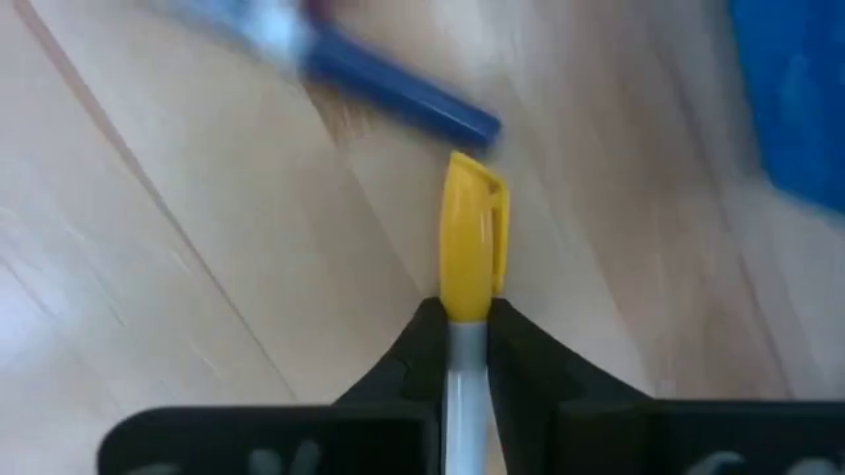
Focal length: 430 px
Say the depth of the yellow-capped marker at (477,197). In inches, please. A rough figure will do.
4
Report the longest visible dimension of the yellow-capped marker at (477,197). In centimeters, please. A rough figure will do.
4
